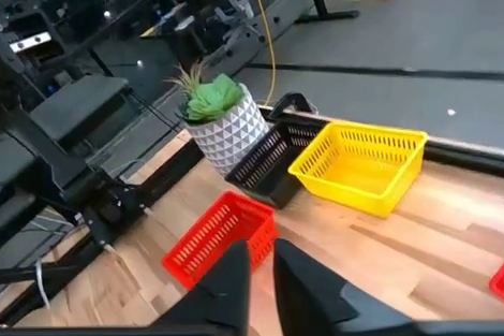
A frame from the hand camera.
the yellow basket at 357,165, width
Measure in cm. 15.2 cm
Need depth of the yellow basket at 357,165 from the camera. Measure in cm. 53.1 cm
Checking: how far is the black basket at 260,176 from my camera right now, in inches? 24.6 in
